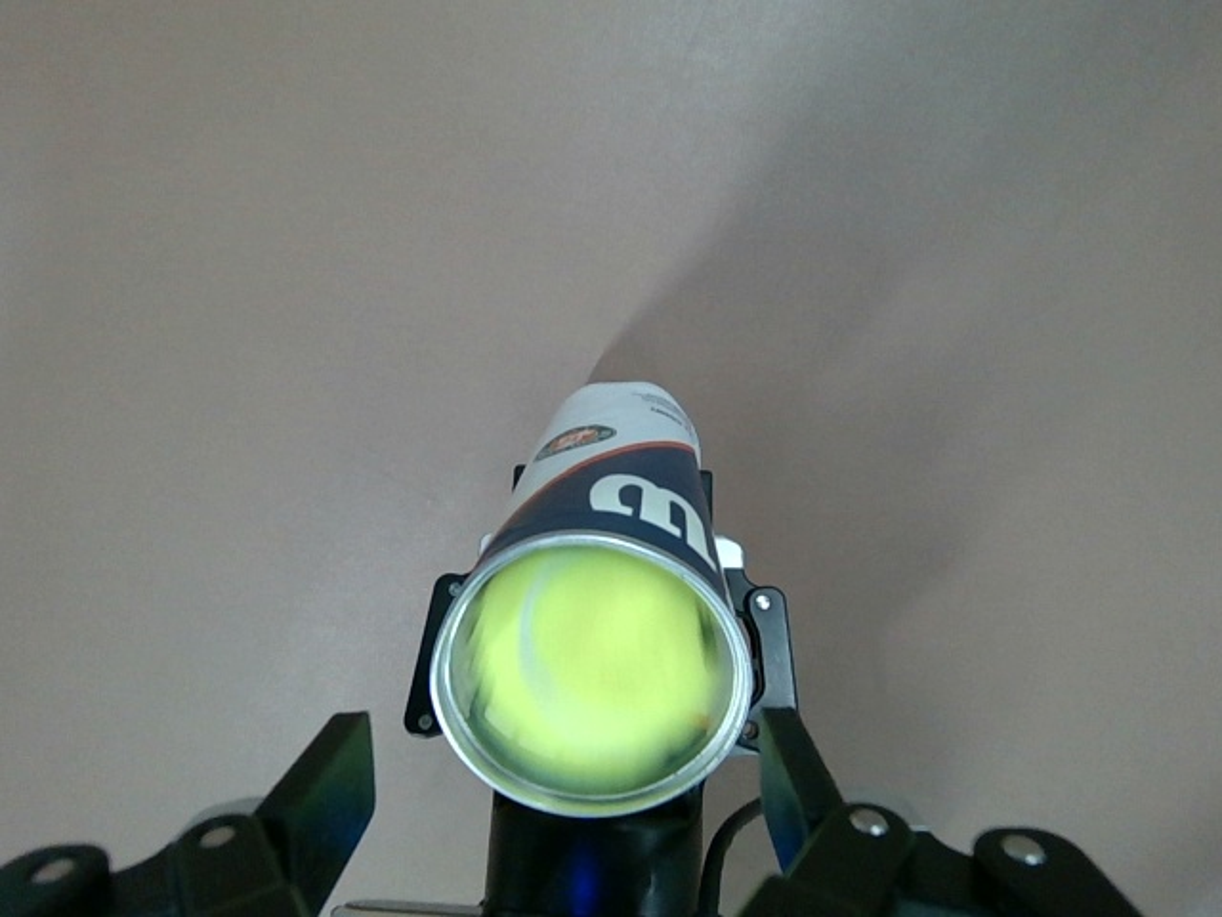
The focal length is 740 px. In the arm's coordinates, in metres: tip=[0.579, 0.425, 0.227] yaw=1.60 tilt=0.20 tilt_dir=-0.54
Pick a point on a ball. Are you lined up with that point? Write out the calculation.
Ball: at (590, 671)
Spot straight below the gripper: (569, 720)
Offset right in the picture ≈ 0.005 m
Offset up in the picture ≈ 0.010 m
Picture right, in the arm's axes = (cos(yaw), sin(yaw)) = (cos(1.60), sin(1.60)) = (-0.029, 1.000)
Picture up, in the arm's axes = (-sin(yaw), cos(yaw)) = (-1.000, -0.029)
Move = offset right * picture right + offset up * picture up = 0.005 * (-0.029, 1.000) + 0.010 * (-1.000, -0.029) = (-0.010, 0.005) m
Goal = tip + move = (0.579, 0.425) + (-0.010, 0.005) = (0.569, 0.430) m
Distance to move = sqrt((-0.010)^2 + 0.005^2) = 0.011 m
Lined up (within 0.02 m)? 0.011 < 0.02, so yes
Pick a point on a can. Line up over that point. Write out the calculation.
Can: at (631, 490)
Spot straight below the gripper: (569, 720)
Offset right in the picture ≈ 0.012 m
Offset up in the picture ≈ 0.047 m
Picture right, in the arm's axes = (cos(yaw), sin(yaw)) = (cos(1.60), sin(1.60)) = (-0.029, 1.000)
Picture up, in the arm's axes = (-sin(yaw), cos(yaw)) = (-1.000, -0.029)
Move = offset right * picture right + offset up * picture up = 0.012 * (-0.029, 1.000) + 0.047 * (-1.000, -0.029) = (-0.047, 0.011) m
Goal = tip + move = (0.579, 0.425) + (-0.047, 0.011) = (0.532, 0.436) m
Distance to move = sqrt((-0.047)^2 + 0.011^2) = 0.048 m
Lined up before moving (within 0.02 m)? 0.048 >= 0.02, so no
